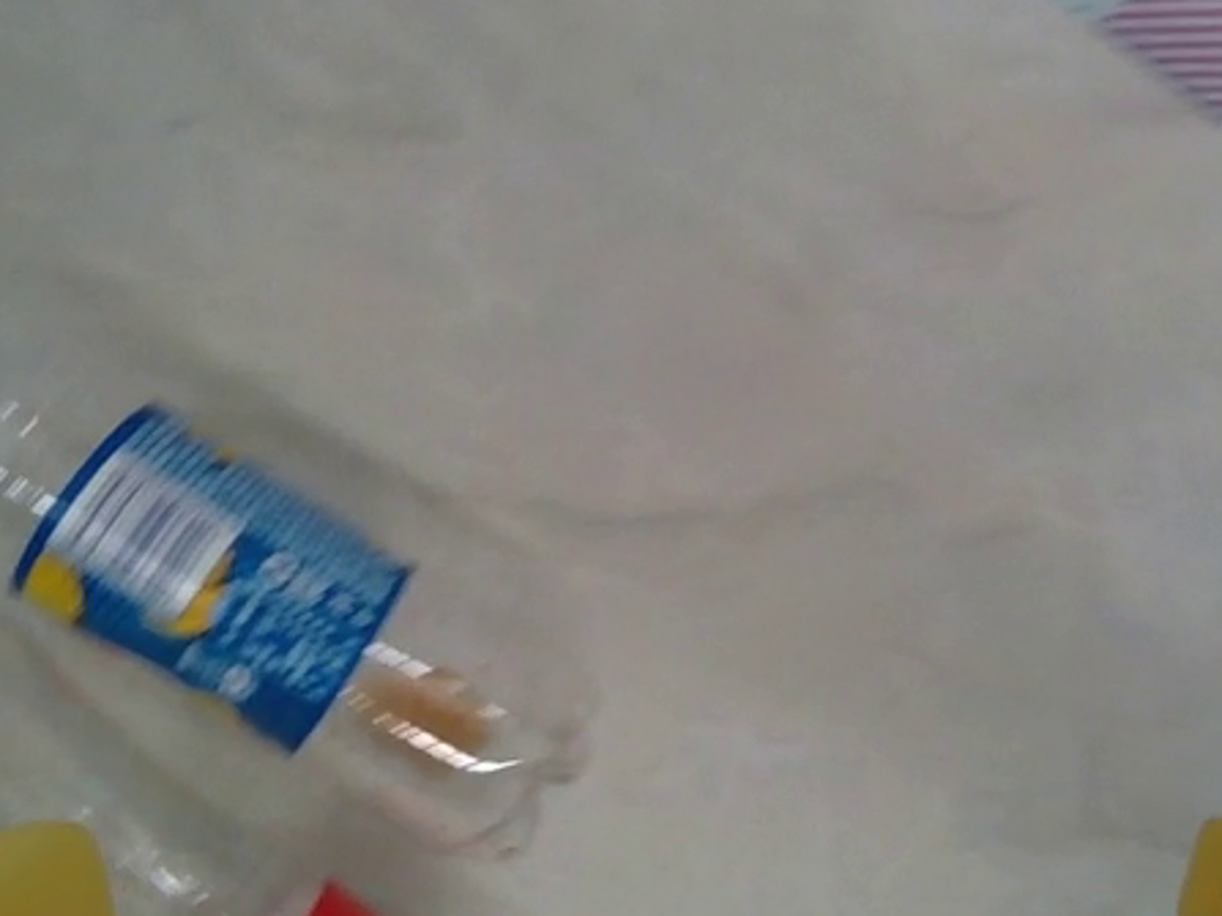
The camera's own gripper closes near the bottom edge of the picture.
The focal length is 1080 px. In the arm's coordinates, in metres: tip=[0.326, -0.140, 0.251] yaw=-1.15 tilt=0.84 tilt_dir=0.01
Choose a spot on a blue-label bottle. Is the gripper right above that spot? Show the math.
Blue-label bottle: at (228, 578)
Going straight down, the gripper lands at: (293, 829)
Offset right in the image ~ -0.027 m
Offset up in the image ~ 0.056 m
Image right, in the arm's axes = (cos(yaw), sin(yaw)) = (cos(-1.15), sin(-1.15)) = (0.408, -0.913)
Image up, in the arm's axes = (-sin(yaw), cos(yaw)) = (0.913, 0.408)
Move = offset right * image right + offset up * image up = -0.027 * (0.408, -0.913) + 0.056 * (0.913, 0.408) = (0.040, 0.047) m
Goal = tip + move = (0.326, -0.140) + (0.040, 0.047) = (0.366, -0.093) m
Length of the move = sqrt(0.040**2 + 0.047**2) = 0.062 m
Lined up (within 0.02 m)? 0.062 >= 0.02, so no
